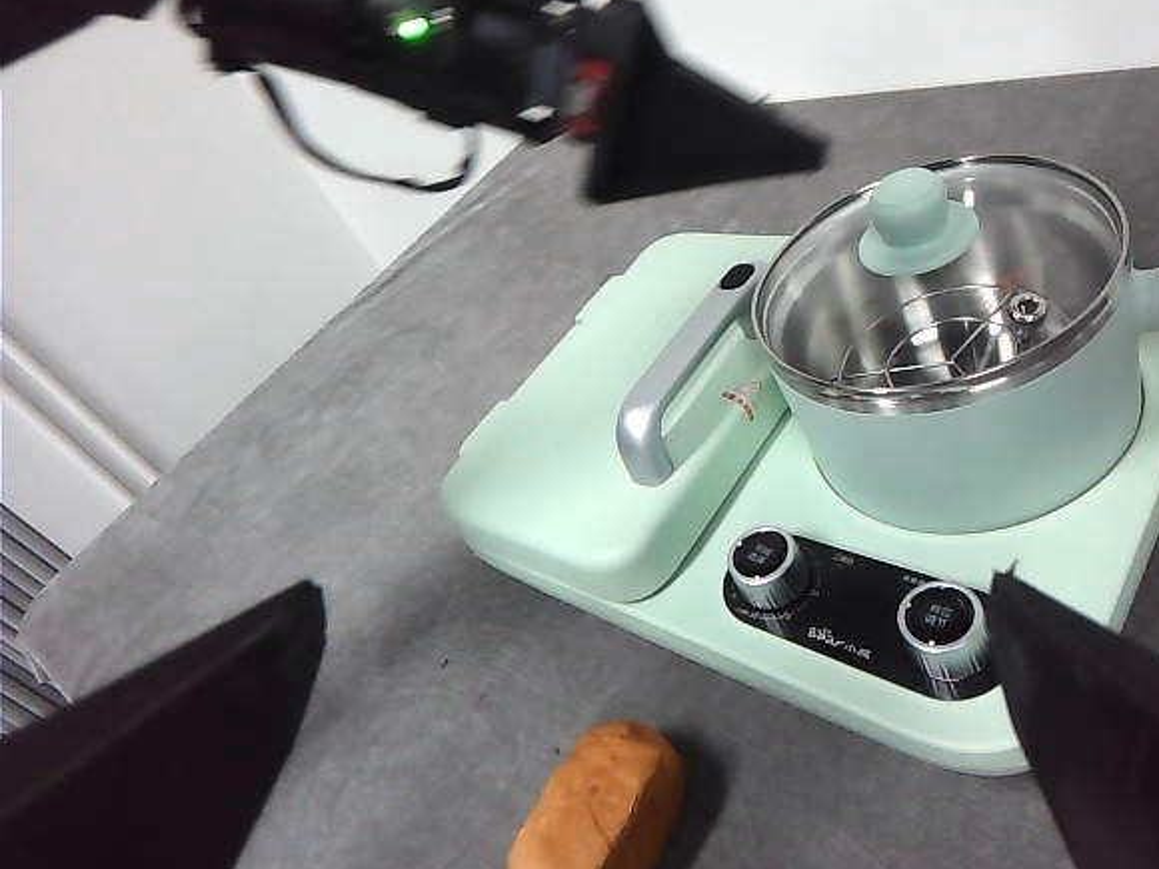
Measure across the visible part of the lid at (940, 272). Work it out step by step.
Physical span ≈ 9.8 cm
Edge pixels: (905, 171), (981, 392)
Span in the image = √((981 − 905)² + (392 − 171)²) = 234 px
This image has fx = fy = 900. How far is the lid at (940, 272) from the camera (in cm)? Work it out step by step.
Depth = focal length × physical span ÷ span in the image = 900 × 9.8 ÷ 234 = 37.7 cm
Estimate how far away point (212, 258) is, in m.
1.468
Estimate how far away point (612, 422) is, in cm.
50.1
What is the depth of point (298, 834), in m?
0.500
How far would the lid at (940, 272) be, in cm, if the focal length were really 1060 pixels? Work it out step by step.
Depth = focal length × physical span ÷ span in the image = 1060 × 9.8 ÷ 234 = 44.4 cm
